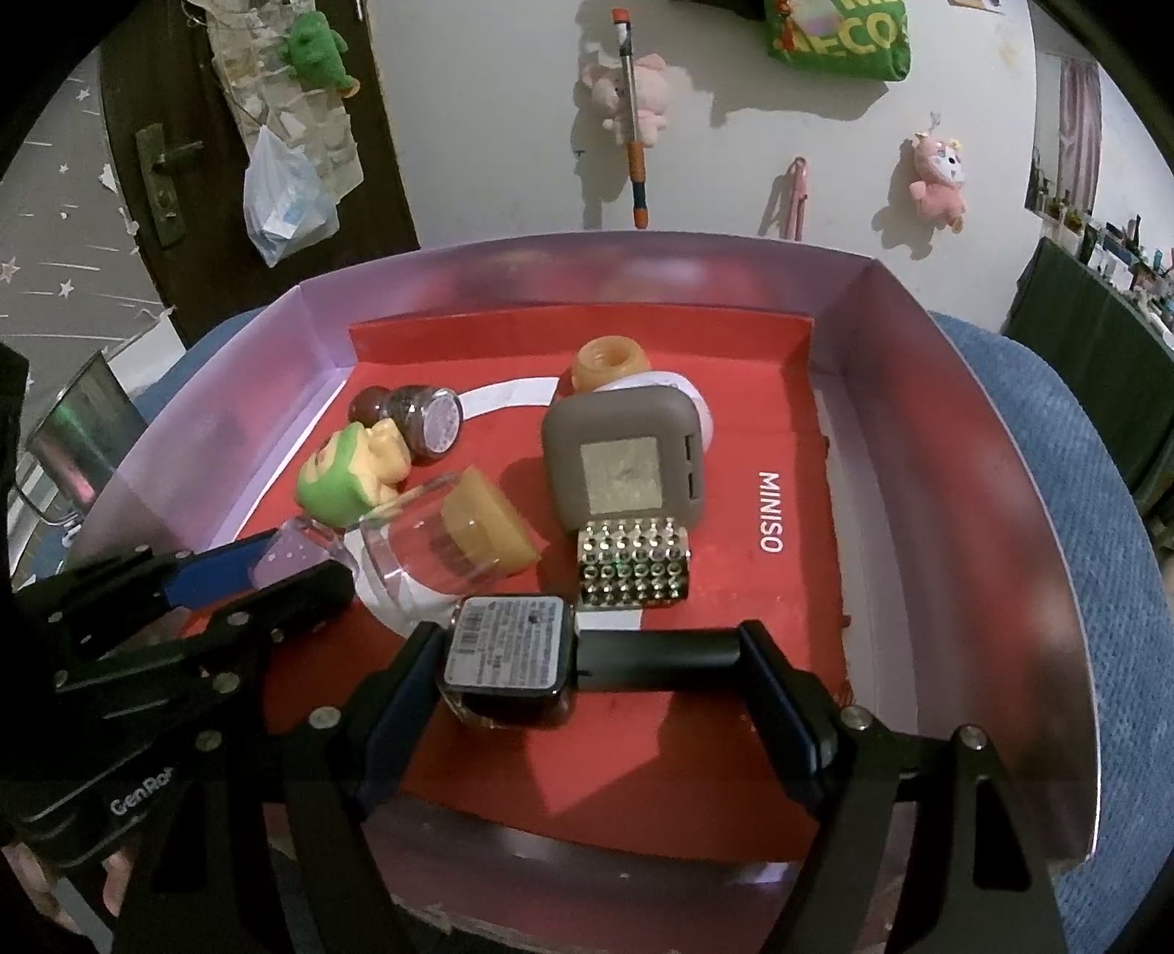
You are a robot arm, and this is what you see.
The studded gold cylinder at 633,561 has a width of 3.0 centimetres.
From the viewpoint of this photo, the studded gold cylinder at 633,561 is 12.0 centimetres away.
